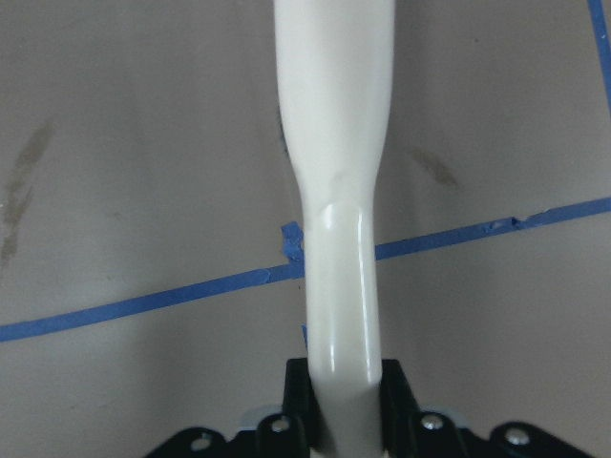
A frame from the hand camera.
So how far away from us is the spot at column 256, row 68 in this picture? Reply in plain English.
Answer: The estimated depth of the spot at column 256, row 68 from the camera is 0.289 metres.
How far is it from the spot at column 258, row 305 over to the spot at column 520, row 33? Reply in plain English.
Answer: The distance from the spot at column 258, row 305 to the spot at column 520, row 33 is 0.256 metres.
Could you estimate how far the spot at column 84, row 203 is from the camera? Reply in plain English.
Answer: In this image, the depth of the spot at column 84, row 203 is roughly 0.283 metres.
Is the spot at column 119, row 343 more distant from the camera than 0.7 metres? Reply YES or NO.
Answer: NO
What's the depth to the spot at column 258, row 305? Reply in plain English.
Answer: The camera is separated from the spot at column 258, row 305 by 0.295 metres.
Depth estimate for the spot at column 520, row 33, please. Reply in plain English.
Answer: The spot at column 520, row 33 is at a depth of 0.304 metres.
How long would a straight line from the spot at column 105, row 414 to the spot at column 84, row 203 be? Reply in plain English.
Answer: The 3D distance between the spot at column 105, row 414 and the spot at column 84, row 203 comes to 0.137 metres.
